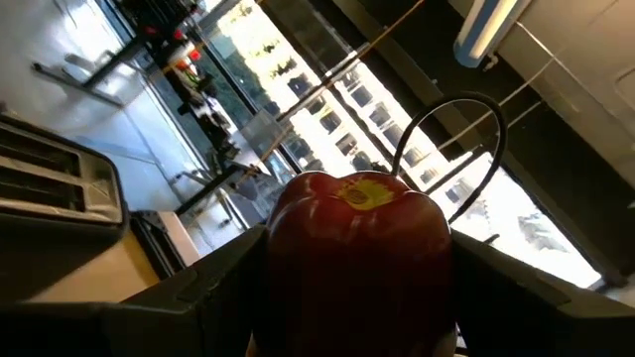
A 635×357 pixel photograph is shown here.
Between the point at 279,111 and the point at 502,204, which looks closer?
the point at 502,204

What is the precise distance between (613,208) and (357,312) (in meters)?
4.244

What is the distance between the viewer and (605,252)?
3.125 metres

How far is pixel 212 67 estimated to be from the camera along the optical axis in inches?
159.82

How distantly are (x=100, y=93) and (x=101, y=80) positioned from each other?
132 mm

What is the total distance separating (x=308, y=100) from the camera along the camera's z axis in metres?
3.998

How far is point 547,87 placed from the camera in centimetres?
323.7

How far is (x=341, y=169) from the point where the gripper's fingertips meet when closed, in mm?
3841

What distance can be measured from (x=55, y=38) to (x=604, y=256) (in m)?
5.438

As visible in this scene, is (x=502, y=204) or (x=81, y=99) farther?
(x=502, y=204)

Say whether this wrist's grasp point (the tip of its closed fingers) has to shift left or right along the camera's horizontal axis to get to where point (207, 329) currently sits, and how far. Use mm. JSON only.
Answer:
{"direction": "left", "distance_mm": 32}

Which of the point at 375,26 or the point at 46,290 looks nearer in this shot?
the point at 46,290

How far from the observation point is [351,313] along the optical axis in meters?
0.078

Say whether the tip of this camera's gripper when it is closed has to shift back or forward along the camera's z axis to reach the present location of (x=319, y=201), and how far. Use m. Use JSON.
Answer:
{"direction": "back", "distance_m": 0.023}

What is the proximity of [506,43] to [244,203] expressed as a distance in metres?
3.305

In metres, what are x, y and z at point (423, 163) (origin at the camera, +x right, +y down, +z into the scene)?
(1.215, -0.221, 3.797)

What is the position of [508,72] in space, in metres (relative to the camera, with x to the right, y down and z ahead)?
(2.056, -1.192, 3.478)

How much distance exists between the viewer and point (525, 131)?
11.139 ft

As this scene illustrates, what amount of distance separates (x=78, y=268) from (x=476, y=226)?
390.7 cm

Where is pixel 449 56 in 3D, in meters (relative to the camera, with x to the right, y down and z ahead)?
(1.475, -1.434, 3.635)

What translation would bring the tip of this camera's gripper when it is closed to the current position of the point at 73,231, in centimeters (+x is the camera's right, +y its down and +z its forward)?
(-26.8, 3.3, 22.3)

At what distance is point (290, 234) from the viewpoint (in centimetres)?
8.2

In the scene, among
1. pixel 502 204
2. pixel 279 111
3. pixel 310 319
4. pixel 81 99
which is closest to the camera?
pixel 310 319

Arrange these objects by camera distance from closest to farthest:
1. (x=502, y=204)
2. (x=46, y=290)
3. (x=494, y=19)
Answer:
(x=46, y=290) → (x=494, y=19) → (x=502, y=204)

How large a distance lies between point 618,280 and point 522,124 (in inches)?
70.43

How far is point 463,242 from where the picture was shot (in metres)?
0.090

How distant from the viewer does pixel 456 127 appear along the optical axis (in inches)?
145.60
